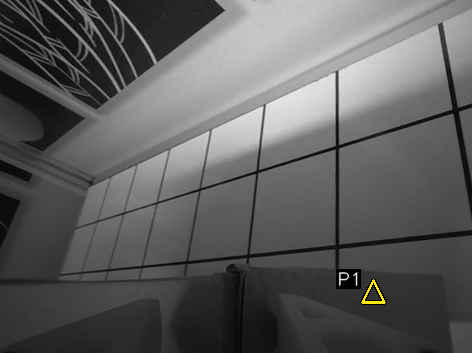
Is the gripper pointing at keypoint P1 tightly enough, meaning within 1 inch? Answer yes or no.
No.
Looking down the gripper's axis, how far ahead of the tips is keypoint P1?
1.3 inches.
